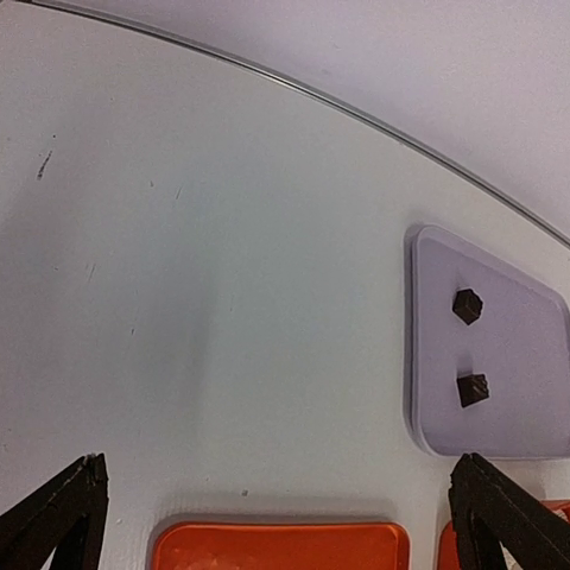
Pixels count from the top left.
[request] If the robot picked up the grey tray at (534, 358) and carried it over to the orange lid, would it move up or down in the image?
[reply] down
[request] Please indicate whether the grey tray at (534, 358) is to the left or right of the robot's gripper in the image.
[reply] right
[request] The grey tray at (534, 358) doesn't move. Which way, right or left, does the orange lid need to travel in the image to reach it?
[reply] right
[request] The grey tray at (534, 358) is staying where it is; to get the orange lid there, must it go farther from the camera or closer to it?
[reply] farther
